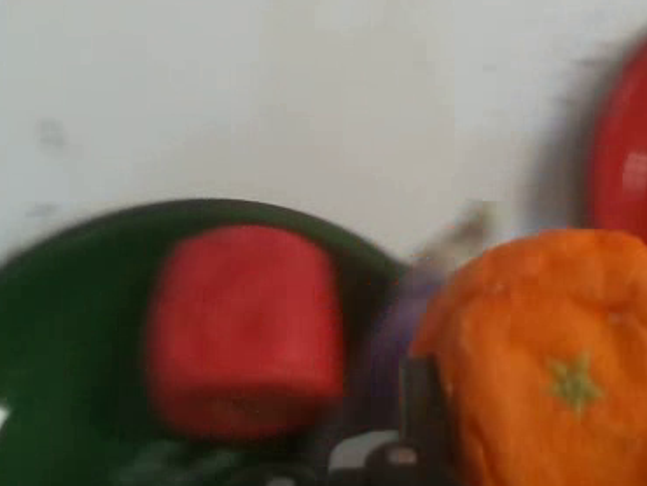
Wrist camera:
Camera distance of the point at x=387, y=135 (cm)? Around 45.8 centimeters.
Distance from camera to the point at x=338, y=147 minus distance to the point at x=544, y=326: what is it (cm)? About 28.6 centimeters.
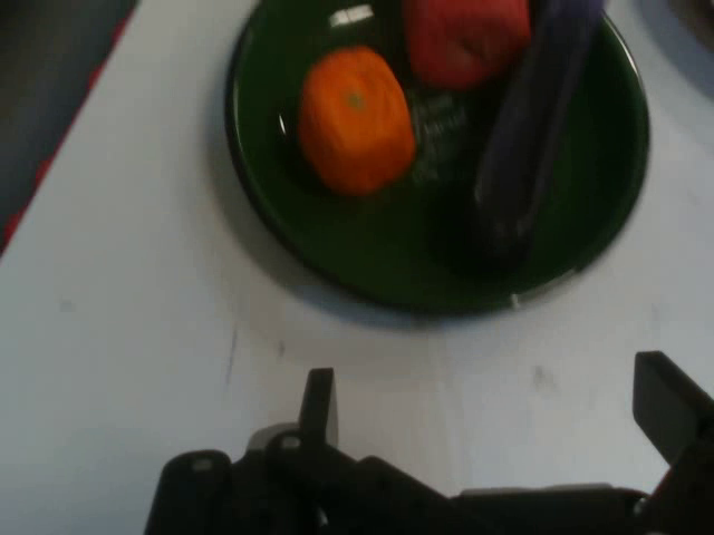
Camera distance of the point at x=457, y=379 (cm)? Around 34.0 centimeters.
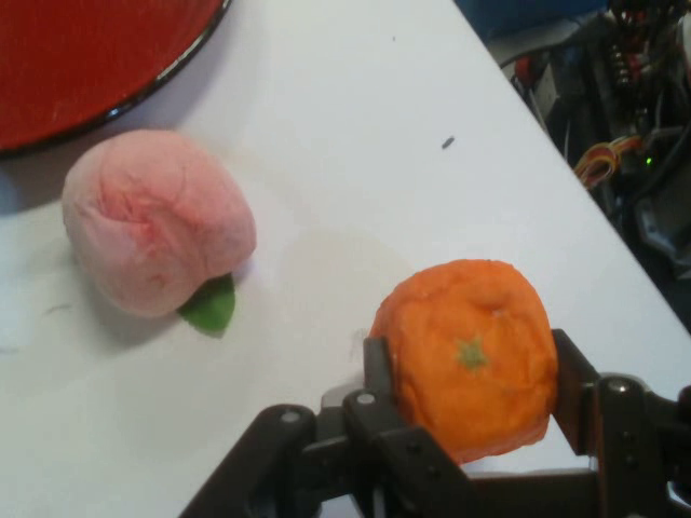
Camera distance of the point at x=550, y=60 (cm)? Around 67.5 centimeters.
